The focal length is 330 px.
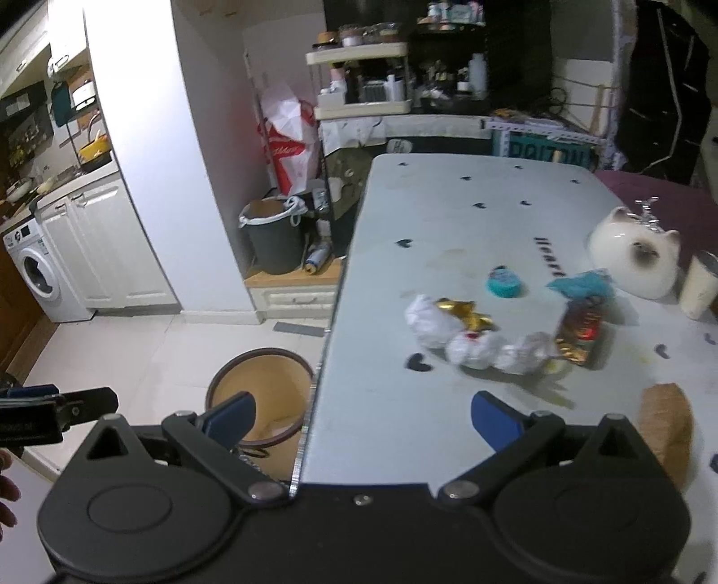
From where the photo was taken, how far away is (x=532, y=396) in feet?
1.081

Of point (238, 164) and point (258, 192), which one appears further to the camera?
point (258, 192)

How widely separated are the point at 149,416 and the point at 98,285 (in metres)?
0.920

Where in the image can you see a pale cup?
[698,288]

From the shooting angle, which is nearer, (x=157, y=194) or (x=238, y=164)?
(x=157, y=194)

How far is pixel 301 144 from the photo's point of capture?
1169mm

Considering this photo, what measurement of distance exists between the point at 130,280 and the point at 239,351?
0.774 meters

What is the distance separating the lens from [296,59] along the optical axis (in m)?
1.134

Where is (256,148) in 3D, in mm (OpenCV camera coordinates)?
(-519, -770, 1379)

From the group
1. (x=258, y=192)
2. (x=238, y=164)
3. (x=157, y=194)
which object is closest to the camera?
(x=157, y=194)

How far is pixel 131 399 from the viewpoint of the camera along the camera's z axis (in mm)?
1251

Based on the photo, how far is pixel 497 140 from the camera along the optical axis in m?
0.942

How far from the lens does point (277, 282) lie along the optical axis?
137.0 cm

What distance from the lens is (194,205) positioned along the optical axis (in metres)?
1.129

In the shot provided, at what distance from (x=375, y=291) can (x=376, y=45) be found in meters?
0.864

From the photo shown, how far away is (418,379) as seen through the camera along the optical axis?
363 mm

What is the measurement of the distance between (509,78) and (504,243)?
1079 mm

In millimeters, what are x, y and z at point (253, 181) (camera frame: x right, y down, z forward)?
(-519, -598, 1393)

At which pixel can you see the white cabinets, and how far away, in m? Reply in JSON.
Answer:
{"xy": [103, 243], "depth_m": 1.290}
